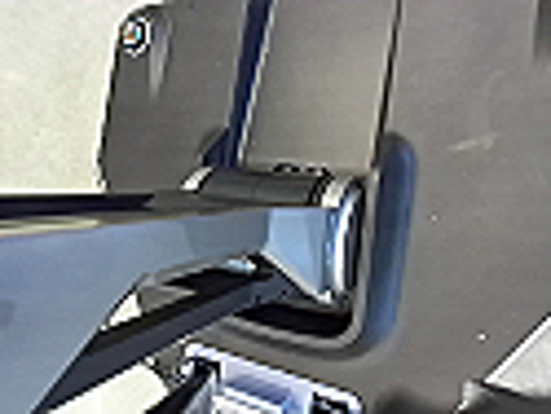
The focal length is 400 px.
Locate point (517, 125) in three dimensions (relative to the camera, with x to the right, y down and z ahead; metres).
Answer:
(0.218, -0.074, 0.353)

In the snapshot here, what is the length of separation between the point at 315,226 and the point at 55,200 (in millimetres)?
186

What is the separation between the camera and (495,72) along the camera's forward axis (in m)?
0.363

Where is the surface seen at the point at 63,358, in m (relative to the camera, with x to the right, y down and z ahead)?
(-0.083, 0.060, 0.158)

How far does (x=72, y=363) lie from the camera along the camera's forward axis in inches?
6.59

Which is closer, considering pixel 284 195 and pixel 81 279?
pixel 81 279

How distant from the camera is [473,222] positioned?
1.180ft

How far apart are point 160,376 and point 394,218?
37.6 cm

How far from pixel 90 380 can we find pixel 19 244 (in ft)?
0.253

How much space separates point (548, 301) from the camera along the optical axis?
12.99 inches

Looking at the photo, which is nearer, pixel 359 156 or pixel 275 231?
pixel 275 231

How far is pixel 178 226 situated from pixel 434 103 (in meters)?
0.295

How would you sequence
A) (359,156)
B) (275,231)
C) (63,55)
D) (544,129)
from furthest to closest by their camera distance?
1. (63,55)
2. (359,156)
3. (544,129)
4. (275,231)

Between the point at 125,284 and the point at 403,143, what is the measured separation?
0.996 feet

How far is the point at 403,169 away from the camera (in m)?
0.385

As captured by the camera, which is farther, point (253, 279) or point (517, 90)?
point (517, 90)

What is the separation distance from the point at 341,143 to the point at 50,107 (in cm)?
88.2

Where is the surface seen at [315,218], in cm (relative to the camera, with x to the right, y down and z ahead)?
(3.2, 0.9, 32.2)

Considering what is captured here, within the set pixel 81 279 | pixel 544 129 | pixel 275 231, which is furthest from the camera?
pixel 544 129

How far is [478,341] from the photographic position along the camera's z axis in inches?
13.79

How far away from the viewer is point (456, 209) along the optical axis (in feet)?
1.201

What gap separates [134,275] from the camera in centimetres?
17.9

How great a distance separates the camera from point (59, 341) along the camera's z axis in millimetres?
157
